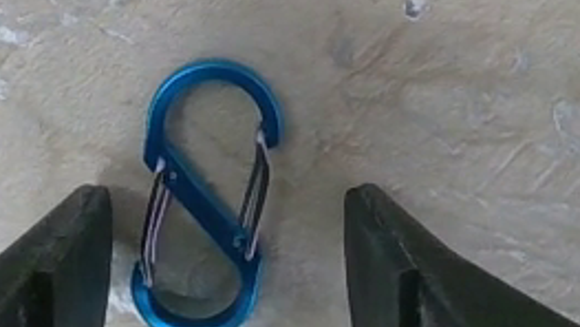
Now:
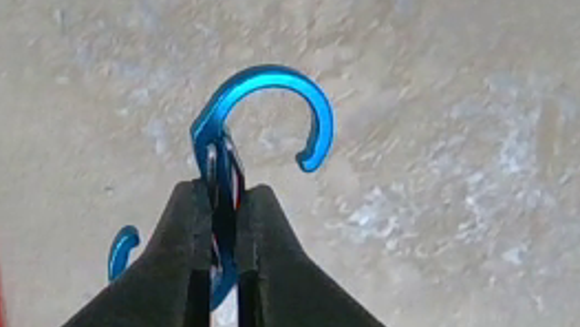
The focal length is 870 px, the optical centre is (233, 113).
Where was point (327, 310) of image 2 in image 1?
on the gripper
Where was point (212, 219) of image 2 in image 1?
on the gripper
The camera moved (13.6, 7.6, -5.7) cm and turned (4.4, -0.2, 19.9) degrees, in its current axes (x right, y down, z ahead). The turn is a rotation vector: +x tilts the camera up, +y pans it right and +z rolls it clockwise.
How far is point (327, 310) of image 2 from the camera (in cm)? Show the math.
In image 1: it moves with the camera, so can't triangulate
Estimated depth ~ 9.0 cm
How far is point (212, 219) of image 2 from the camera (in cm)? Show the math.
In image 1: it moves with the camera, so can't triangulate
Estimated depth ~ 12.6 cm
